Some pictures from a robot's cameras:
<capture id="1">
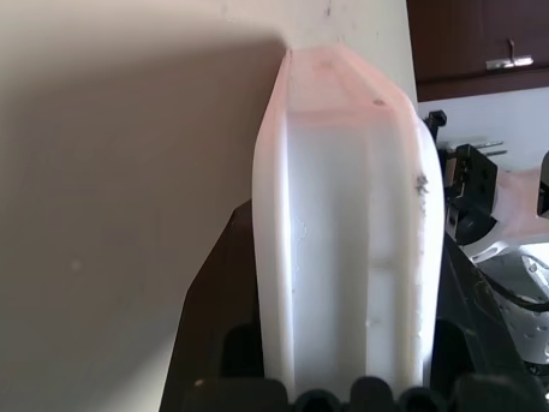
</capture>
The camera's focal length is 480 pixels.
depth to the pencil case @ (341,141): 6.7 cm.
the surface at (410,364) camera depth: 7.0 cm.
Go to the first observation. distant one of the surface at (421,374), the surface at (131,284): The surface at (131,284).
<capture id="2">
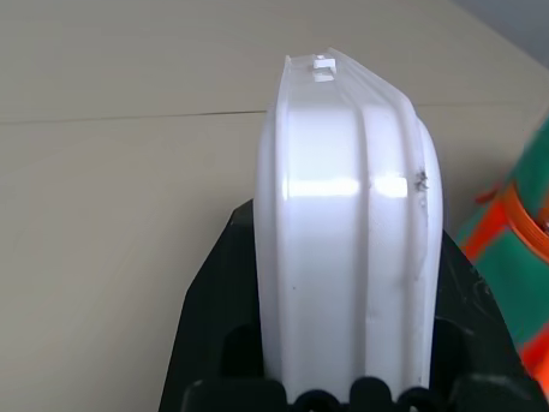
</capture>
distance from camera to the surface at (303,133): 7.0 cm.
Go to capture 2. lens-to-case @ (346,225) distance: 6.7 cm.
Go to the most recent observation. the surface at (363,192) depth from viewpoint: 6.7 cm.
